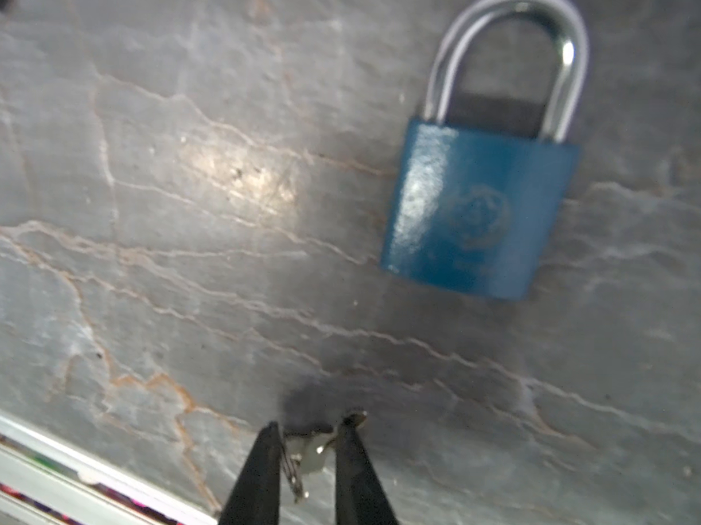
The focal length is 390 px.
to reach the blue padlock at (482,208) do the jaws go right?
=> yes
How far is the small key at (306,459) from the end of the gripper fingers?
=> 1.0 centimeters
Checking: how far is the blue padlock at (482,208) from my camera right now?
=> 5.9 centimeters
